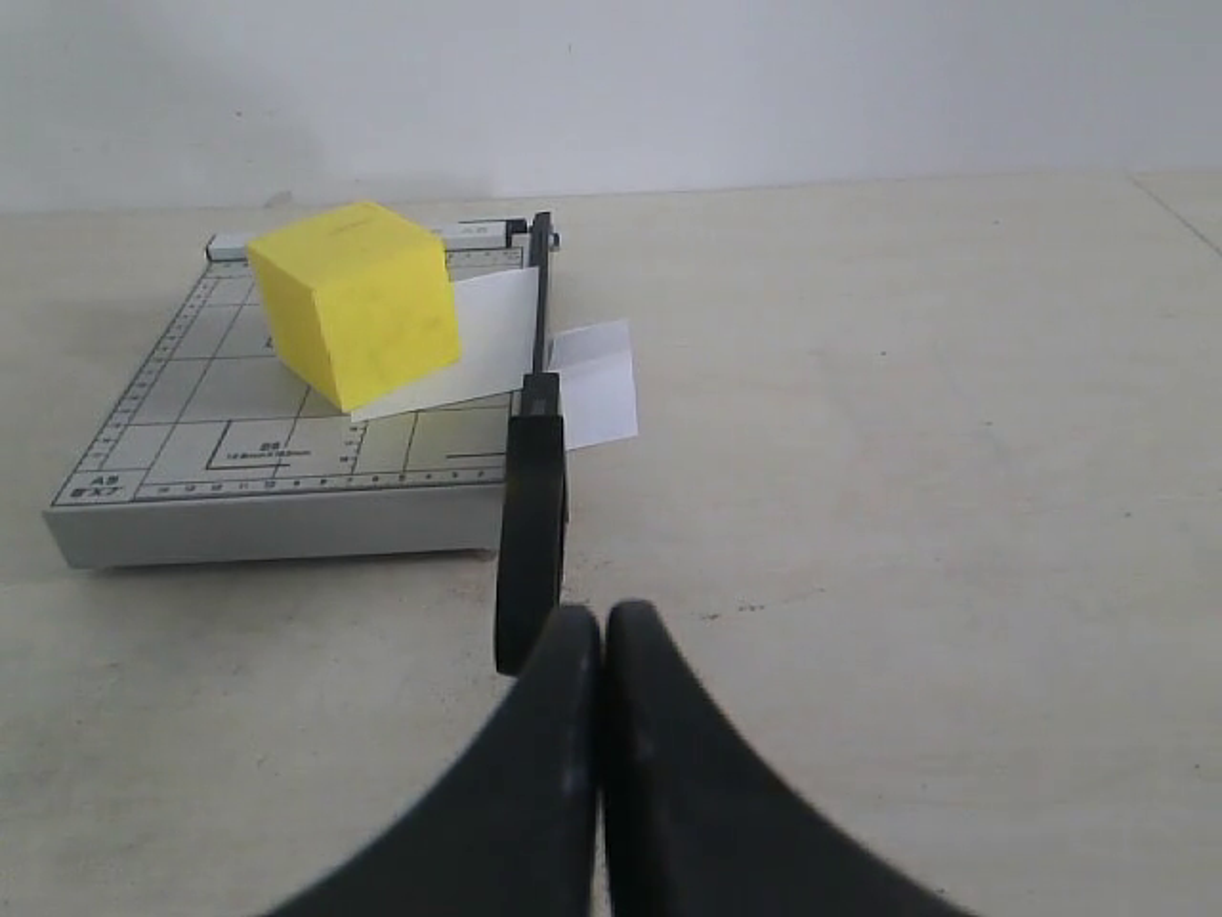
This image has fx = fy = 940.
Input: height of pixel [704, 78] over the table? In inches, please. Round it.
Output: It's 3 inches up.
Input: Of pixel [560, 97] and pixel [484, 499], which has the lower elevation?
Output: It's pixel [484, 499].
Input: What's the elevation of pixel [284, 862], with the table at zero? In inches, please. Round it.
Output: Its height is 0 inches.
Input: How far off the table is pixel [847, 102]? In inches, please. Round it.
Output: It's 2 inches up.
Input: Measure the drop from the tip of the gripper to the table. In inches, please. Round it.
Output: I'd estimate 7 inches.
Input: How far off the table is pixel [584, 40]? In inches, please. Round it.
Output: Its height is 4 inches.
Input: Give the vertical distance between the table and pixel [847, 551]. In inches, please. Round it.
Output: Its height is 0 inches.
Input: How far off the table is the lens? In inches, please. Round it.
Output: The camera is at 11 inches.
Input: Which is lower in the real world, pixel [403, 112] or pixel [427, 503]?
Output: It's pixel [427, 503].
